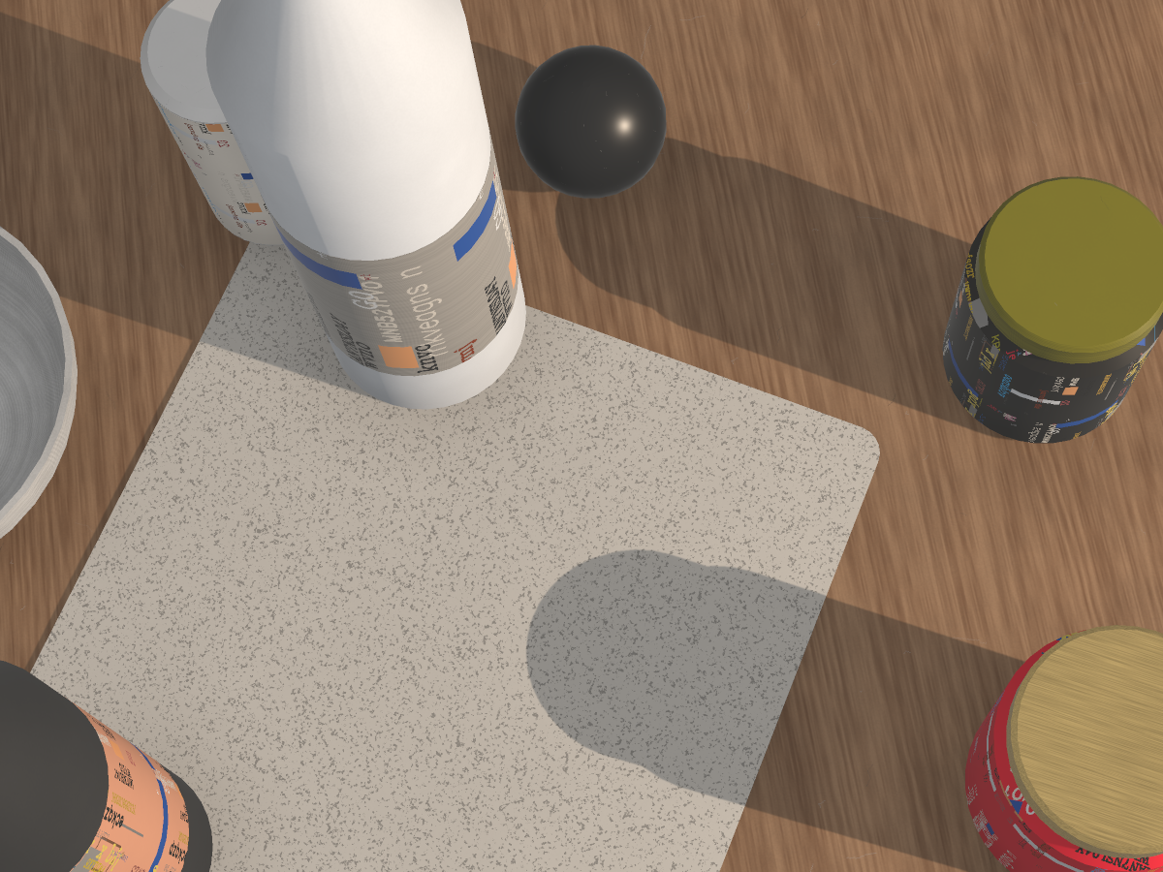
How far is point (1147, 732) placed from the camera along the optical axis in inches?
27.31

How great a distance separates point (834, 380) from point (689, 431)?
0.222ft

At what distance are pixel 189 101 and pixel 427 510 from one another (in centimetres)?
19.8

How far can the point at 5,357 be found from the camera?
87.7cm

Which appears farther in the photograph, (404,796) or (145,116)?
(145,116)

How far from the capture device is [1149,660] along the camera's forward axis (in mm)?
702

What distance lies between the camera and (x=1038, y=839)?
0.707 meters

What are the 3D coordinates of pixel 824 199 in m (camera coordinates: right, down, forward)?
(0.109, -0.106, 0.890)

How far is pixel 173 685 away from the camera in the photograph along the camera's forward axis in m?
0.830

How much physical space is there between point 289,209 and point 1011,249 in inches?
10.93

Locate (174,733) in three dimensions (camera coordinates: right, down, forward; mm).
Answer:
(-169, 124, 823)

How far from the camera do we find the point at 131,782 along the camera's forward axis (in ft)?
2.276

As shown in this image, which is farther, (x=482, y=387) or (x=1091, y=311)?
(x=482, y=387)

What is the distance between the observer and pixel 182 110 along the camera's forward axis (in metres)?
0.785

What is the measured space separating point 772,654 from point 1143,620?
0.153 metres

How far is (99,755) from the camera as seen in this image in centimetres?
66.0

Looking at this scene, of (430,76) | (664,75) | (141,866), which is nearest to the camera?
(430,76)

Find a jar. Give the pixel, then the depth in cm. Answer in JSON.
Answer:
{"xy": [1055, 309], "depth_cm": 75.6}
